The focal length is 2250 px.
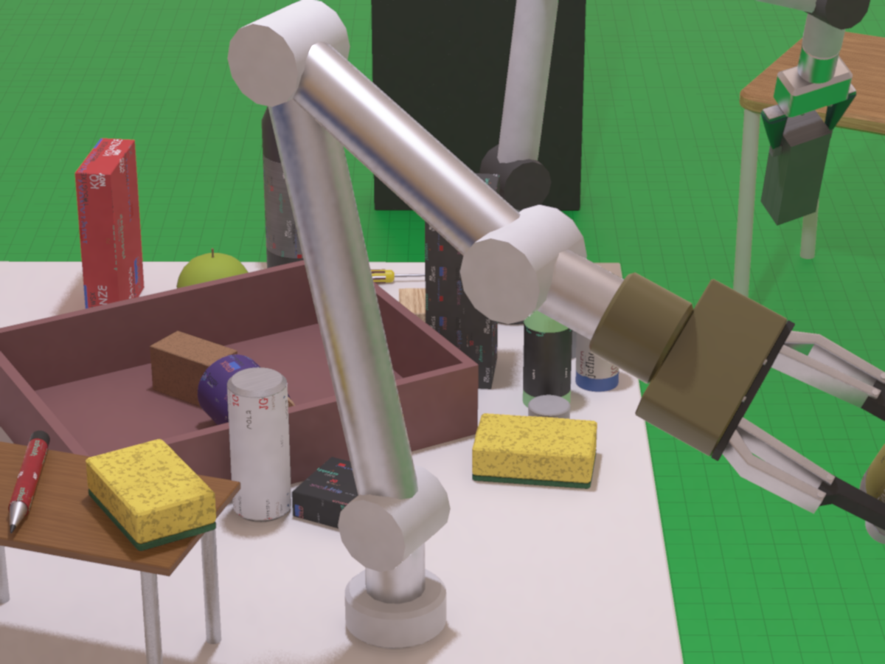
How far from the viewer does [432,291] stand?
2224 mm

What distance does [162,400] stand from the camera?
2240 millimetres

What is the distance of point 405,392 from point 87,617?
39.3 centimetres

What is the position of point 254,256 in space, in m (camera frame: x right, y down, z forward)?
(-0.367, -0.148, 4.400)

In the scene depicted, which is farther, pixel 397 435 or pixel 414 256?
pixel 414 256

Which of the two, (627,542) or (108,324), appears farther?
(108,324)

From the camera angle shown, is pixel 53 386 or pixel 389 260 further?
pixel 389 260

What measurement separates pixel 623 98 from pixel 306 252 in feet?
11.536

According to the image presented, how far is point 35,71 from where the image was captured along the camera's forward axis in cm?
536.1

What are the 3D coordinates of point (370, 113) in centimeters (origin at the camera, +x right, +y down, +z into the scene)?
(-5.3, -16.1, 165.5)

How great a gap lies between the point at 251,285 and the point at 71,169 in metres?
2.559

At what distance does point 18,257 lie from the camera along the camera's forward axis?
14.428 ft

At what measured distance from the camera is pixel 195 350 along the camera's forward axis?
2228mm

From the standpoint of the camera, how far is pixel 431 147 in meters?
1.640

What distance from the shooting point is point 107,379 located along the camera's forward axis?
2.280 metres

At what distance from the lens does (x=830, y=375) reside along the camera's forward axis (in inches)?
62.36

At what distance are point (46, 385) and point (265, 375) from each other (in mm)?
355
